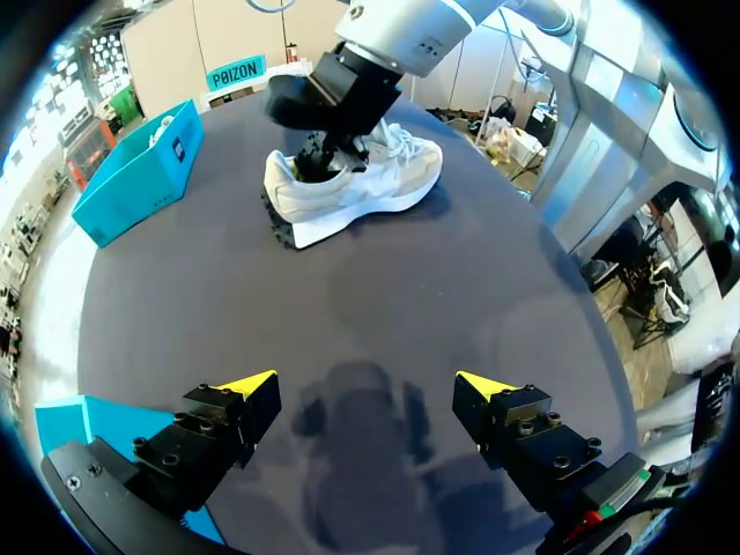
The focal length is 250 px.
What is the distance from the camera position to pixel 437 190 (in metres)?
0.378

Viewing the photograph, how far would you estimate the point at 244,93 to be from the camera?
1.141 metres

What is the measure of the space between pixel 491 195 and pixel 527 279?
0.566 ft

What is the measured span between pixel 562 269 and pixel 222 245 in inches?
21.19

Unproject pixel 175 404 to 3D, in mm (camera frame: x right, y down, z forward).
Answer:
(-238, 149, 203)

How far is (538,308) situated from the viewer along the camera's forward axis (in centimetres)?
27.8

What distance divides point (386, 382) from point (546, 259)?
0.314 m

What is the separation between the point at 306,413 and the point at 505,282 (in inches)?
11.51

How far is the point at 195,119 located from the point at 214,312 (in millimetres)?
616

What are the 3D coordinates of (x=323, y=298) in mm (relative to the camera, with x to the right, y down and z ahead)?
(-52, 18, 279)

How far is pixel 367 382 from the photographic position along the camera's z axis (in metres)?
0.236

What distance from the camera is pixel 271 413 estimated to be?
0.087 m

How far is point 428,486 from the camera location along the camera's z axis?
180mm

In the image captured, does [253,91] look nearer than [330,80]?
No

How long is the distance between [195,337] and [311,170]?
250 millimetres

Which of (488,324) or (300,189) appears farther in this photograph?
(488,324)

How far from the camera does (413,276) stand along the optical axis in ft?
0.971

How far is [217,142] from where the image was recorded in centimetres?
48.1

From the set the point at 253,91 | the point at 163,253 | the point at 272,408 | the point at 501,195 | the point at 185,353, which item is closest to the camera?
the point at 272,408

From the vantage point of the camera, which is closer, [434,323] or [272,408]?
[272,408]

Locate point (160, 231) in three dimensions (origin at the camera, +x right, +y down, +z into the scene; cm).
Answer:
(-39.7, -9.8, 33.3)

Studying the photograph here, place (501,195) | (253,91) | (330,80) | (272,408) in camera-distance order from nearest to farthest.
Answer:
(272,408), (330,80), (501,195), (253,91)

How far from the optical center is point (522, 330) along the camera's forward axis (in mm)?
263
